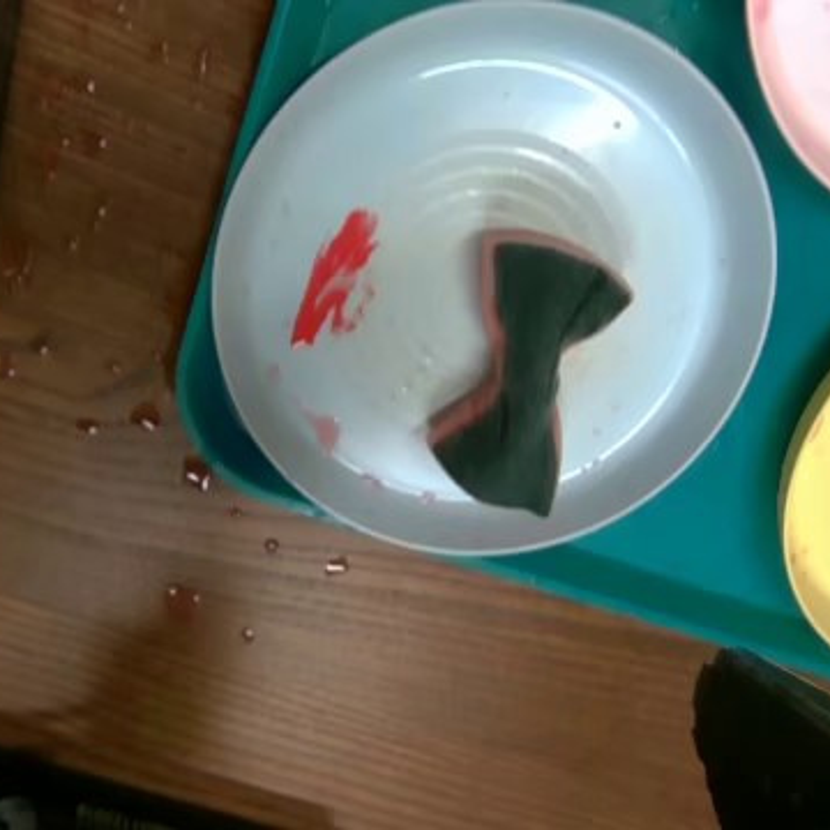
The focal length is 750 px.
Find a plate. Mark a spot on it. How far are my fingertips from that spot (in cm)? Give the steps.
Where the fingertips would meet: at (329, 682), depth: about 9.5 cm
Plate: at (510, 114), depth: about 24.6 cm
Ahead = object depth - fingertip depth = 24.6 - 9.5 = 15.1 cm
Right of the fingertips: about 5.8 cm
Down from the fingertips: about -13.4 cm
Straight-line distance = sqrt(ahead^2 + right^2 + down^2) = sqrt(15.1^2 + 5.8^2 + (-13.4)^2) = 21.0 cm
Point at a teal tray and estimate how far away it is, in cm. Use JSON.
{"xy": [681, 566], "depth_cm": 30.7}
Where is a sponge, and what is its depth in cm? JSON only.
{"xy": [552, 298], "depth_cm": 23.7}
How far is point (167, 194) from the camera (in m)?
0.261
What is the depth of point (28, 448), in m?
0.295
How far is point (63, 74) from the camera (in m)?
0.248
